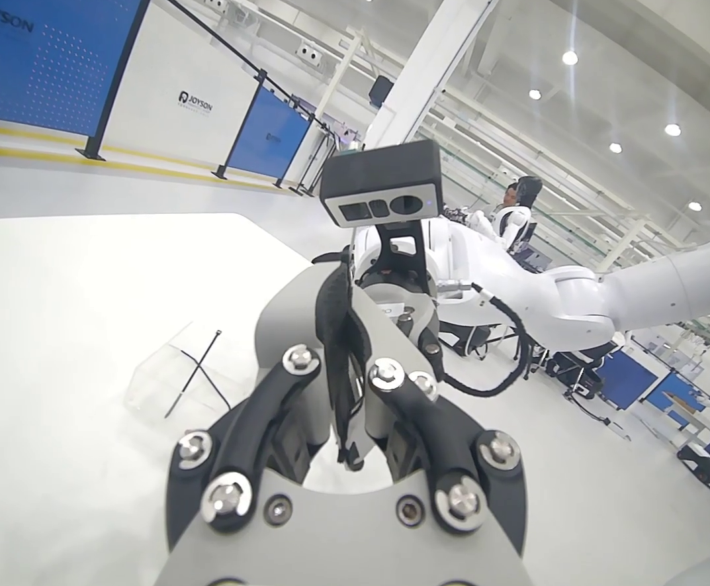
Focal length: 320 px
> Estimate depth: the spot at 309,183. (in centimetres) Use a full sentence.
The estimated depth of the spot at 309,183 from the camera is 466.3 cm.
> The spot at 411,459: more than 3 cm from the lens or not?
Yep.
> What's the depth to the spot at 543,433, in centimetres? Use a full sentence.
Along the camera's viewing axis, the spot at 543,433 is 226.8 cm out.
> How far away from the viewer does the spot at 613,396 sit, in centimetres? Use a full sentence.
In this image, the depth of the spot at 613,396 is roughly 366.1 cm.
